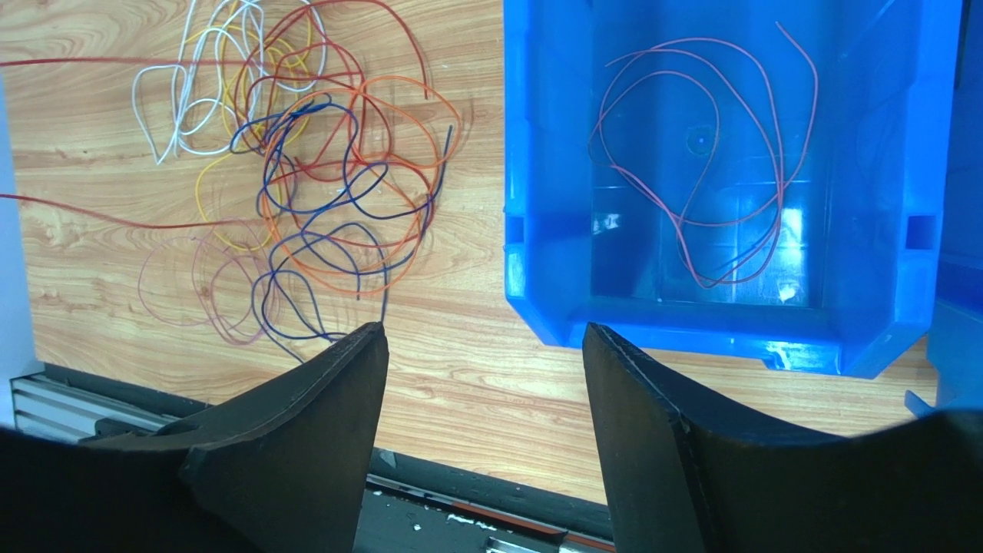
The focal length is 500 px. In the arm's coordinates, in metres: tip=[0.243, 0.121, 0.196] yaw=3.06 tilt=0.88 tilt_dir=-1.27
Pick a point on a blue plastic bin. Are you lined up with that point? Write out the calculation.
Blue plastic bin: at (831, 313)
Going straight down, the gripper lands at: (605, 278)
Gap right in the image ≈ 0.116 m
Gap up in the image ≈ -0.012 m
Image right, in the arm's axes = (cos(yaw), sin(yaw)) = (cos(3.06), sin(3.06)) = (-0.997, 0.082)
Image up, in the arm's axes = (-sin(yaw), cos(yaw)) = (-0.082, -0.997)
Move = gap right · image right + gap up · image up = 0.116 · (-0.997, 0.082) + (-0.012) · (-0.082, -0.997) = (-0.115, 0.021) m
New position = tip + move = (0.243, 0.121) + (-0.115, 0.021) = (0.128, 0.142) m
Length of the move = √((-0.115)² + 0.021²) = 0.117 m
Lined up (within 0.02 m)? 0.117 ≥ 0.02, so no
